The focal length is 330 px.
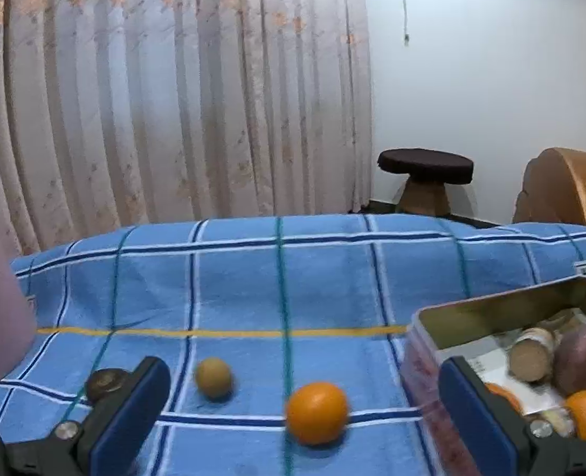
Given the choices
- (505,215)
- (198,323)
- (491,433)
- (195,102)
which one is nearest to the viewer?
(491,433)

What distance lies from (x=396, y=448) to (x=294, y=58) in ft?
5.60

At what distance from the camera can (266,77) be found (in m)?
1.35

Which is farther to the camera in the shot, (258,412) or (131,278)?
(131,278)

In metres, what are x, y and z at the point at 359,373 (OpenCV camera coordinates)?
(0.046, 0.093, 0.210)

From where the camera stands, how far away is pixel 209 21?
1.05 m

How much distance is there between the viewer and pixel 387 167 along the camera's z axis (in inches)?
74.12

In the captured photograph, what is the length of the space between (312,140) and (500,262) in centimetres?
167.5

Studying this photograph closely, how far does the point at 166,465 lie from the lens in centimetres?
14.5

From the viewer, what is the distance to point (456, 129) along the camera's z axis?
2098 millimetres

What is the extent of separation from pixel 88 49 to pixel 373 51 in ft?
6.79

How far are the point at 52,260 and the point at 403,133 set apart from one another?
7.973 feet

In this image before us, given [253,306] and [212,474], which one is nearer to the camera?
[212,474]

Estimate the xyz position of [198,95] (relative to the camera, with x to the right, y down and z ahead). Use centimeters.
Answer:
(-34.6, -53.0, 110.0)

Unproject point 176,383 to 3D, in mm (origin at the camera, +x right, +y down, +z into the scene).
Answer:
(-84, 102, 207)

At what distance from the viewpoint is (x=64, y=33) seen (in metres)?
0.64

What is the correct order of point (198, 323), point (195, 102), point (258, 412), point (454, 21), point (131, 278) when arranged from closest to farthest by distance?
point (258, 412)
point (198, 323)
point (131, 278)
point (195, 102)
point (454, 21)

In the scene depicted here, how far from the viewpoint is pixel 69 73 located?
691mm

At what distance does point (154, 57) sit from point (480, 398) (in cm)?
119.8

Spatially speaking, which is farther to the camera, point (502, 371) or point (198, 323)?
point (198, 323)

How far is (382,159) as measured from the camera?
6.258ft

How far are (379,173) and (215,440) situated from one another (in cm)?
251.9

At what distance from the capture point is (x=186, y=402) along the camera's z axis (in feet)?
0.63
